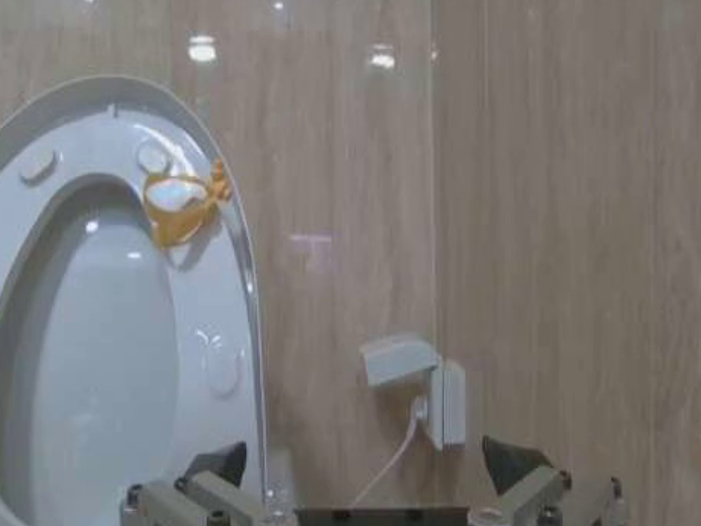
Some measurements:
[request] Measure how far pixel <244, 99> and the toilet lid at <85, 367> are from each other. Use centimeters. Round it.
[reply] 45 cm.
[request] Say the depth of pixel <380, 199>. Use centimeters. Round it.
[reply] 89 cm.
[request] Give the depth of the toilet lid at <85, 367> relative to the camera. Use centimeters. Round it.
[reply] 56 cm.
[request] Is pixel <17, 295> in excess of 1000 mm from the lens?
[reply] Nope.
